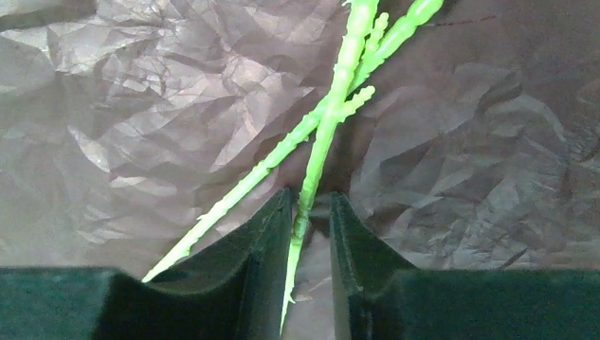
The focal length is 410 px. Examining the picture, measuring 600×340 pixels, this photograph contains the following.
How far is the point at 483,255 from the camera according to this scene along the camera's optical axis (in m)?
0.15

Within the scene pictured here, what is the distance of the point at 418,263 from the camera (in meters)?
0.16

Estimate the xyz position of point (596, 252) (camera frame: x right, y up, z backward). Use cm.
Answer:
(10.2, -2.8, -13.5)

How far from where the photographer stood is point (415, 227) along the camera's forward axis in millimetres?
147

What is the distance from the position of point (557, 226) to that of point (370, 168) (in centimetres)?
6.7

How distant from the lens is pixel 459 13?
0.10 meters

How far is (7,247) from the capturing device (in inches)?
7.63

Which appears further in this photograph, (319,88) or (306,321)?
(306,321)

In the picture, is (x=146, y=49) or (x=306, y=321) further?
(x=306, y=321)

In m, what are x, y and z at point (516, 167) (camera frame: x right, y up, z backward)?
(0.069, 0.001, -0.126)

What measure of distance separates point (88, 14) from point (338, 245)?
0.10m

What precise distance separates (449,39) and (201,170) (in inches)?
3.73

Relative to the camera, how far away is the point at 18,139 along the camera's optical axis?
15.6 centimetres

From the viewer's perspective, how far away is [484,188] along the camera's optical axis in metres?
0.13

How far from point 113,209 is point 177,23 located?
85 mm

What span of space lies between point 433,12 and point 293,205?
7.8 centimetres

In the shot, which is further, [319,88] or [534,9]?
[319,88]

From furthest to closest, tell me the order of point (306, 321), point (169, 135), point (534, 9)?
point (306, 321), point (169, 135), point (534, 9)

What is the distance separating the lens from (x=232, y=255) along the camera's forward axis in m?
0.09

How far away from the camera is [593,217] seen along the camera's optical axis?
12.9 cm

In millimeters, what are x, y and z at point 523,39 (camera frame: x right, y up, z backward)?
(61, 36, -106)

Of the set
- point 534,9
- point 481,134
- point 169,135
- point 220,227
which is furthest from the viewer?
point 220,227
